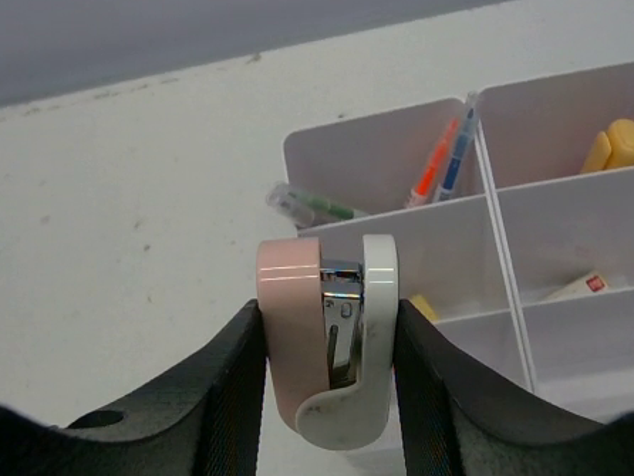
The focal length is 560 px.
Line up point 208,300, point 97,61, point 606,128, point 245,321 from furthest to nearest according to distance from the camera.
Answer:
point 97,61, point 208,300, point 606,128, point 245,321

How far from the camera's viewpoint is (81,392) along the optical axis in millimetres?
382

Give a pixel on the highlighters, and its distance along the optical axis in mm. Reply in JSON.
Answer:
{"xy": [611, 147], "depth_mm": 258}

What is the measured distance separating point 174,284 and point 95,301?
0.062m

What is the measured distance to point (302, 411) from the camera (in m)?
0.155

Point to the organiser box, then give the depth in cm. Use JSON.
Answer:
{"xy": [630, 351], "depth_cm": 30.6}

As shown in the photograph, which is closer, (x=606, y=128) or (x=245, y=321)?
(x=245, y=321)

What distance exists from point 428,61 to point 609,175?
26.4 centimetres

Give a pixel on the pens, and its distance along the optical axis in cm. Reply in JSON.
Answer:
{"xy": [430, 172], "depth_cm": 28.9}

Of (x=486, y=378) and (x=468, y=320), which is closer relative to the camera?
(x=486, y=378)

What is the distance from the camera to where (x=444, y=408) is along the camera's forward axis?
0.267 ft

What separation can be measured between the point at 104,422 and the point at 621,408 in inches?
12.02

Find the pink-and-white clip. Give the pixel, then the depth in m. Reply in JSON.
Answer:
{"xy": [294, 328], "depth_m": 0.141}

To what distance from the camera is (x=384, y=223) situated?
0.273 meters

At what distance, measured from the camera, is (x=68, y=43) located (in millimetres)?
568

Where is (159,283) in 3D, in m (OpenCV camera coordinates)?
(-0.116, 0.034, 0.417)

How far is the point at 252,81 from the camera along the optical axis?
520 mm

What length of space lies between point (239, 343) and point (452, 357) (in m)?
0.042

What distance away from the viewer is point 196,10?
544 mm

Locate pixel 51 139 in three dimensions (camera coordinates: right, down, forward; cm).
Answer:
(-25.1, -9.3, 53.6)

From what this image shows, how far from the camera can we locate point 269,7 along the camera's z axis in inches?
21.44
